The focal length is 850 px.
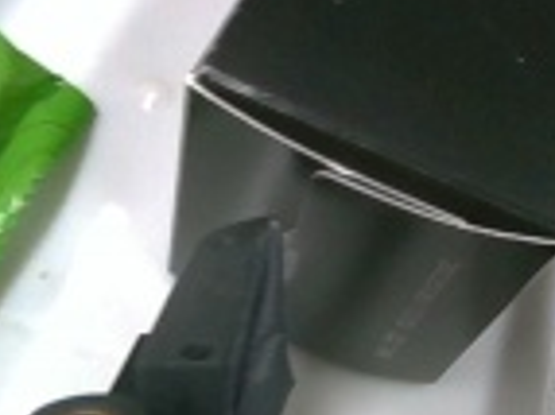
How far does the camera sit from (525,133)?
10.2 cm

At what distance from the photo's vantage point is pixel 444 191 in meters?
0.103

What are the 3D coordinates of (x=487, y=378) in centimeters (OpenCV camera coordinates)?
(3.7, 3.0, 14.6)

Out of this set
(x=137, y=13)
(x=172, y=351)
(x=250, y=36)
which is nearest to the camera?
(x=172, y=351)

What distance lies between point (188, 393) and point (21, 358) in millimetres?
73

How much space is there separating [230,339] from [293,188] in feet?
0.082

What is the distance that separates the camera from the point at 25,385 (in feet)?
0.442

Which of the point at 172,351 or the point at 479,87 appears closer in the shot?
the point at 172,351

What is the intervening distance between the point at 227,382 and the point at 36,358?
0.242 feet

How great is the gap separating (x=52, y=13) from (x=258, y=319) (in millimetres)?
110

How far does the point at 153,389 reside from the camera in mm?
73

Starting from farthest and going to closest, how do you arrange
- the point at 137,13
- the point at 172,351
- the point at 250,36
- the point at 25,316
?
the point at 137,13 > the point at 25,316 > the point at 250,36 > the point at 172,351

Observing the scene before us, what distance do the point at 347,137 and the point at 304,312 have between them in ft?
0.108

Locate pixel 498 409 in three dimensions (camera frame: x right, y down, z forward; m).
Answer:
(0.039, 0.035, 0.144)

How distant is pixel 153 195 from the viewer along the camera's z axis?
0.155 metres

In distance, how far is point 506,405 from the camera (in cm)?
14.4

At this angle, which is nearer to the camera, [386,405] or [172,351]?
[172,351]

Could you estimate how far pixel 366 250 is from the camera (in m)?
0.100

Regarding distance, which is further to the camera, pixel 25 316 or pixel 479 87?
pixel 25 316

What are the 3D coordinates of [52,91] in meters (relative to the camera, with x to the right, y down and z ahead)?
(-0.039, -0.020, 0.153)

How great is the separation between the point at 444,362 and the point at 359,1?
0.060 meters

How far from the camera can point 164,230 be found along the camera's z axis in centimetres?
15.2

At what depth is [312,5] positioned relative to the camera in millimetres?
100
